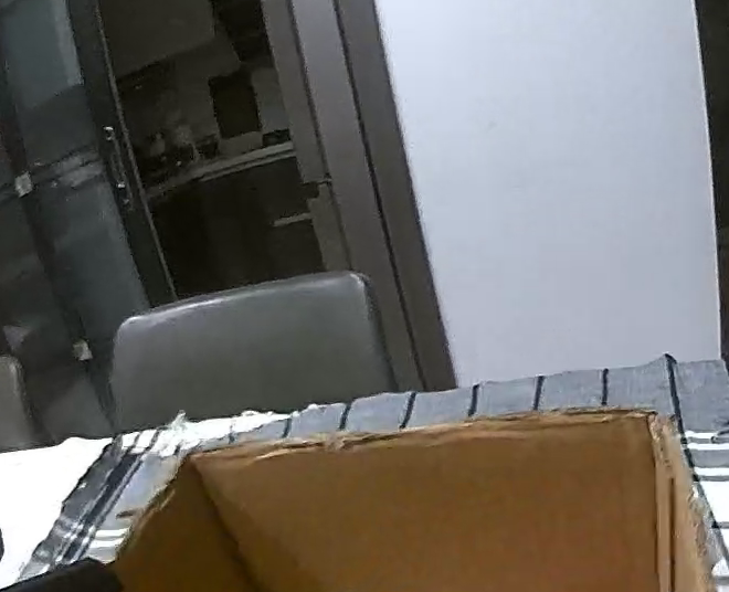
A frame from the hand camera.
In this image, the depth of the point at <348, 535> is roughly 32.7 cm.
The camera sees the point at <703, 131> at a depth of 119.3 cm.
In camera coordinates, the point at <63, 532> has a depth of 60.5 cm.
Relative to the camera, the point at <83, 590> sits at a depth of 13.3 cm.
